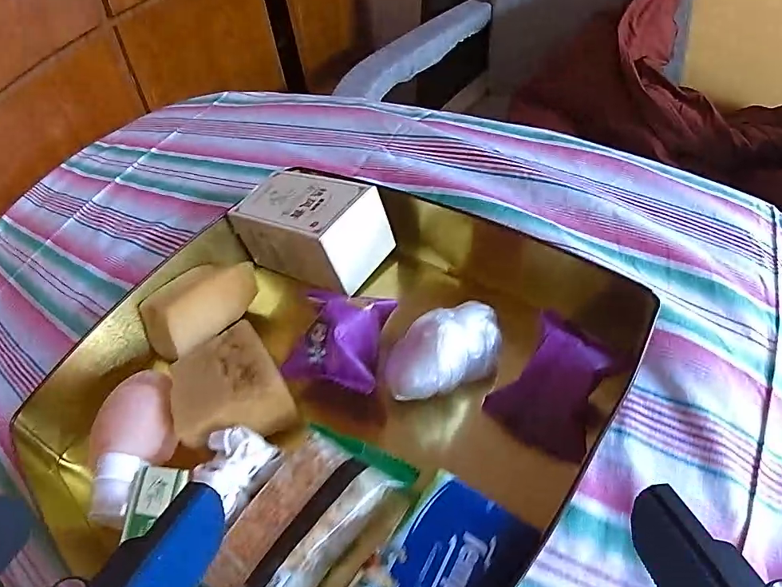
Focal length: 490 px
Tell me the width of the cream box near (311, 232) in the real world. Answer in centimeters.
6.9 cm

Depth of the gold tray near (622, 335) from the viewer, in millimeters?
252 mm

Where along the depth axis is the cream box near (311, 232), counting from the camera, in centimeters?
26.6 cm

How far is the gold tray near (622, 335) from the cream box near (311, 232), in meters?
0.181 m

